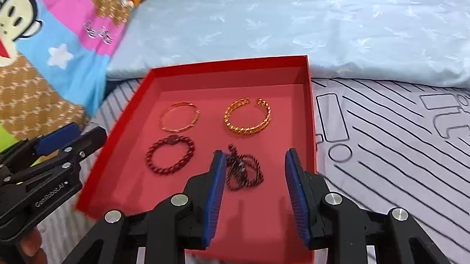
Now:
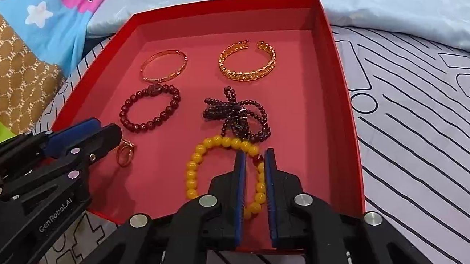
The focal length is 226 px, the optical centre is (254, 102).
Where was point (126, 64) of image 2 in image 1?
[147, 113]
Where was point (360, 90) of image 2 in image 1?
[339, 142]
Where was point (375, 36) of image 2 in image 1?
[359, 86]
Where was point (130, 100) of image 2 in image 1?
[153, 147]
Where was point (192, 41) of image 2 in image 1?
[202, 95]
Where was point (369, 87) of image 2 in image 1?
[346, 138]
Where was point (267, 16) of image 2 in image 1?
[265, 74]
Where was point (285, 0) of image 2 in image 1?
[279, 61]
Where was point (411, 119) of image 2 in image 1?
[380, 165]
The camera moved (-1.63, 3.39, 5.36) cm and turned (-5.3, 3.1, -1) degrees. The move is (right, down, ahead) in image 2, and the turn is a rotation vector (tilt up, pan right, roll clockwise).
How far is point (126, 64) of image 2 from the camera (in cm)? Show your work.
In image 1: (147, 113)
Lens distortion: too large to triangulate
Depth ≈ 25.2 cm
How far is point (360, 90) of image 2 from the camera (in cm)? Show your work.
In image 1: (339, 142)
Lens distortion: too large to triangulate
Depth ≈ 18.9 cm
